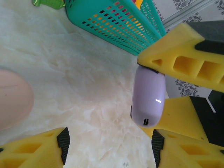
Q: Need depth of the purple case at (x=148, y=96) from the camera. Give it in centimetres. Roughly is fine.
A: 8 centimetres
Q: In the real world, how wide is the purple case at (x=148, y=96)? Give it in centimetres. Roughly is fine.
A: 2 centimetres
